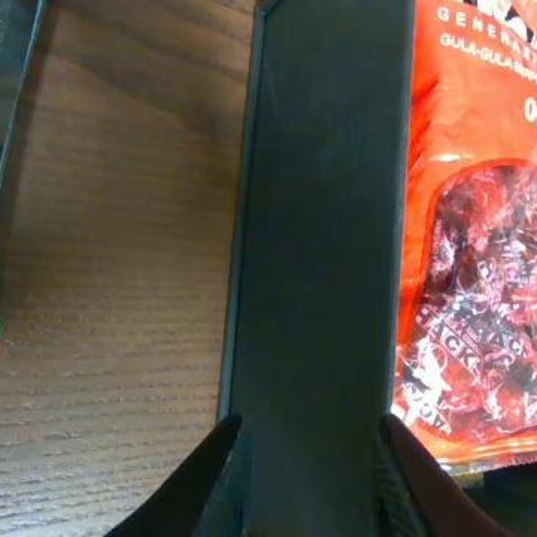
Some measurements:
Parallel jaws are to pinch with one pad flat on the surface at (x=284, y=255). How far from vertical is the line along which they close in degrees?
~88°
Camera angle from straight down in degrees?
~27°
